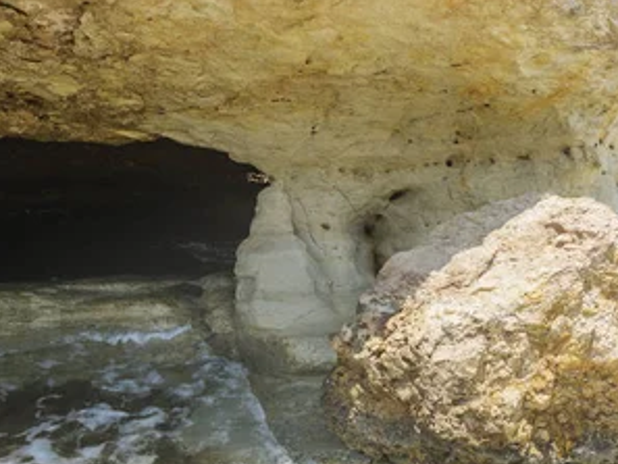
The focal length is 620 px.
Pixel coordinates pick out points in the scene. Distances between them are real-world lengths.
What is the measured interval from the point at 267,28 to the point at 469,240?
1878 millimetres

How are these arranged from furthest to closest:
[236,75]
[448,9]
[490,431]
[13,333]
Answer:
1. [13,333]
2. [236,75]
3. [448,9]
4. [490,431]

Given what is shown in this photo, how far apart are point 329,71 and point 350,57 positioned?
0.24m

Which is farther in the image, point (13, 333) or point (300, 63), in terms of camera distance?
point (13, 333)

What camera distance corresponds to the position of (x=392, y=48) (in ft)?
13.8

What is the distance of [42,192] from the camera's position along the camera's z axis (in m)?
10.1

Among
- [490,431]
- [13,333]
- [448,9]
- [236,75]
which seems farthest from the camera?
[13,333]

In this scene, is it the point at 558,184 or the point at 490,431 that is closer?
the point at 490,431

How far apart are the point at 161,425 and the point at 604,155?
397 cm

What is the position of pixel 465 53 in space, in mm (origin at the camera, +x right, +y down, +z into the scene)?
(1074, -1230, 4097)

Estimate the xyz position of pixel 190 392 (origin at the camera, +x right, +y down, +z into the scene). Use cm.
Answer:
(-83, 112, 473)

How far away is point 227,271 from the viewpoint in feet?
21.7

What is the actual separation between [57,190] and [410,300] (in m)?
7.88

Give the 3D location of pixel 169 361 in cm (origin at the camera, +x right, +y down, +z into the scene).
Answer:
(-111, 102, 536)

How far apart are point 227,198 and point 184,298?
478cm

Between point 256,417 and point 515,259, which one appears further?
point 256,417

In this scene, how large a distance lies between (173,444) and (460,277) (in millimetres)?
1969

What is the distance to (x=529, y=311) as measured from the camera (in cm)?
316

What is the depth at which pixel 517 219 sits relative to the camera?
12.2ft

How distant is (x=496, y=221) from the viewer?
3819 millimetres

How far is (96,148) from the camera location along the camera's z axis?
326 inches

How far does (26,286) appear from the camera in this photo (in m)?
5.76

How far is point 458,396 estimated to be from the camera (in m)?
3.10
